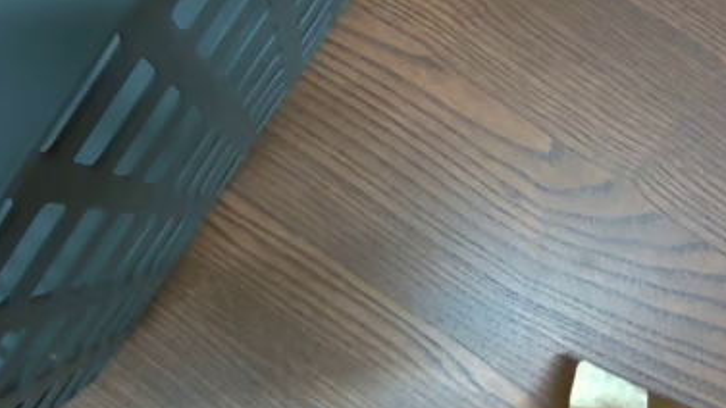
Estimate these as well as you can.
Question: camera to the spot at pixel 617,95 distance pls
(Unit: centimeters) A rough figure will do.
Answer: about 35 centimeters

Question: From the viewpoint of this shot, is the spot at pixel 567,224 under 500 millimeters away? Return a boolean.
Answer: true

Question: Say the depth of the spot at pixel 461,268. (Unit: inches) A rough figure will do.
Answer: about 13 inches

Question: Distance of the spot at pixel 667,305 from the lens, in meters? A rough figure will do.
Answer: about 0.34 meters

